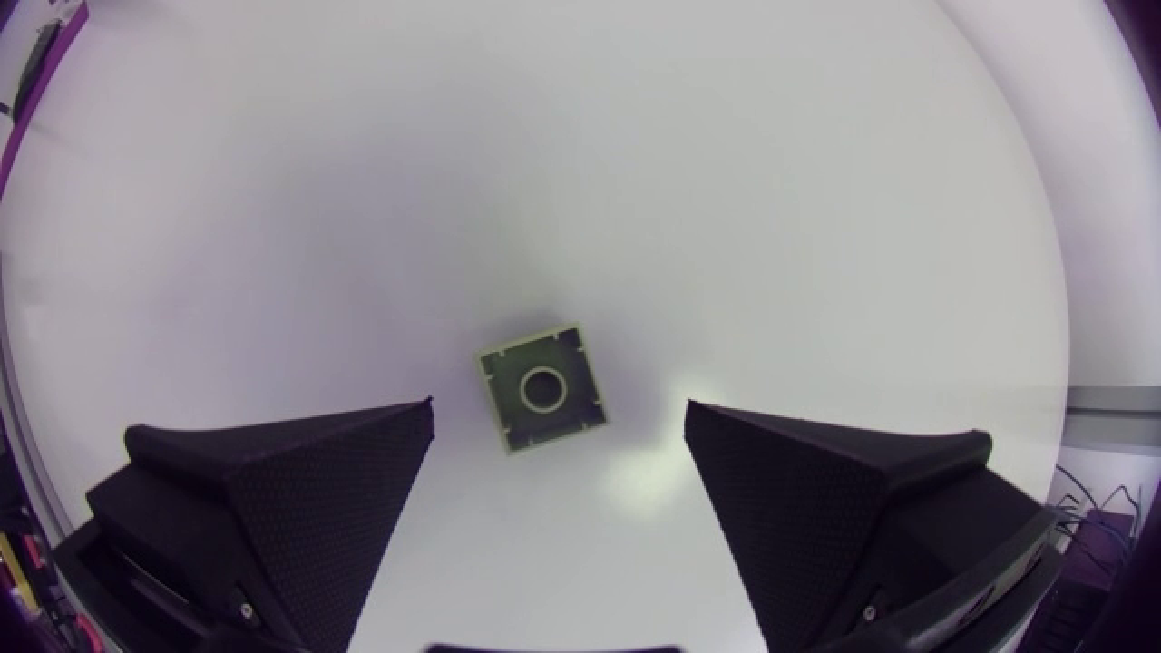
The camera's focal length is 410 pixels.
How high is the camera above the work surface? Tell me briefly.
It's 13.8 cm up.

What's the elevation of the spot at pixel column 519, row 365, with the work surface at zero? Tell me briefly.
Its height is 2.0 cm.

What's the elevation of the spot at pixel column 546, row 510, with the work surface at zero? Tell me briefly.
It's 0.0 cm up.

